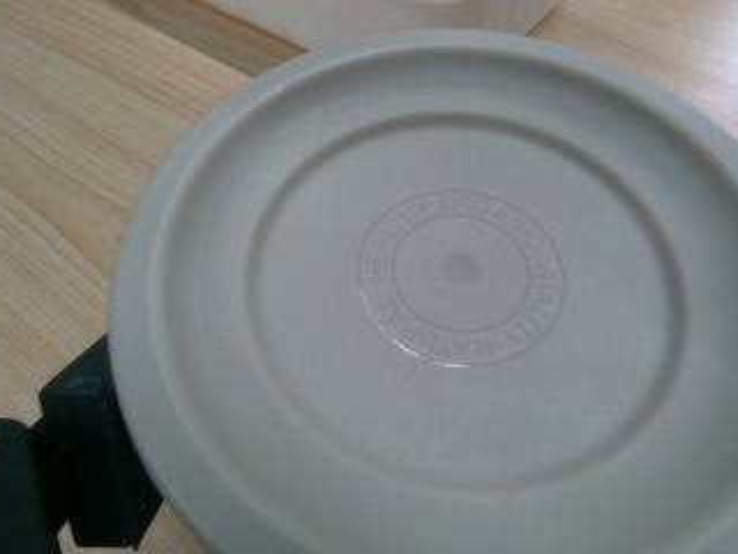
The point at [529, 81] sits 8.8 centimetres from the camera.
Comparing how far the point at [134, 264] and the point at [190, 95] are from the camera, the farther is the point at [190, 95].
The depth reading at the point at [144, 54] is 23.8 centimetres.
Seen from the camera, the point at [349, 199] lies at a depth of 8.3 centimetres.
